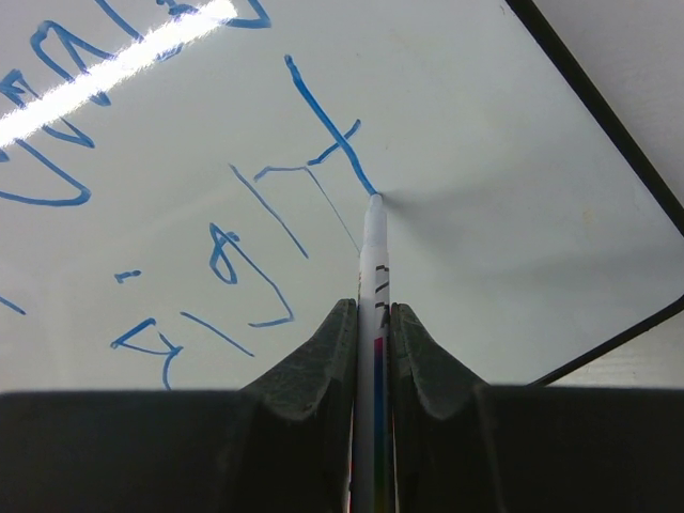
(1) Is point x=457, y=32 nearer to the camera than point x=325, y=127, or the other way round? Reply in plain English.
Solution: Of point x=325, y=127 and point x=457, y=32, the one in front from the camera's view is point x=457, y=32.
(2) ok so point x=82, y=413 and the marker at x=373, y=229, which one is further away from the camera in this shot
Reply in plain English.
Solution: Of point x=82, y=413 and the marker at x=373, y=229, the one sitting further away is the marker at x=373, y=229.
(3) Which one is farther, camera-wise: point x=96, y=397 or point x=621, y=207? Reply in plain English.
Solution: Looking at point x=96, y=397 and point x=621, y=207, the one further back is point x=621, y=207.
(4) point x=269, y=224 vs point x=455, y=185, which is further away
Reply in plain English.
Solution: Of the pair point x=269, y=224 and point x=455, y=185, the one farther out is point x=269, y=224.
(5) Based on this photo, what's the distance between the marker at x=373, y=229 and point x=269, y=224? (Unit: metres) Reply in plain English.
Solution: The distance separating the marker at x=373, y=229 and point x=269, y=224 is roughly 0.048 meters.
(6) Give an estimate of the distance between point x=82, y=413 and point x=621, y=207. (Unit: metres) Reply in plain English.
Solution: In the real scene, point x=82, y=413 and point x=621, y=207 are separated by 0.164 meters, point to point.
